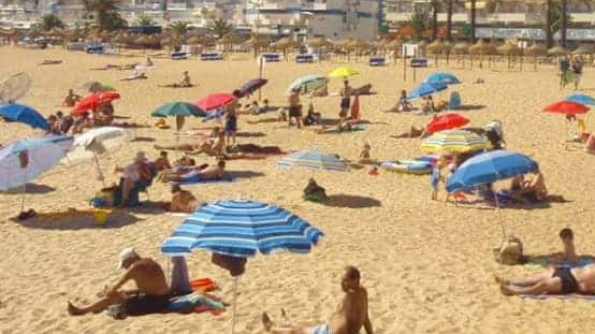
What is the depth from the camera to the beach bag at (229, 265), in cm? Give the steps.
Opposite edges: (211, 261), (245, 266)
True size parallel to the image plane: about 31.0 cm
Size in pixels = sqrt((245 - 211)^2 + (266 - 261)^2) = 34 px
Focal length: about 790 px
Distance = focal length * true size / size in pixels = 790 * 31.0 / 34 = 720.3 cm
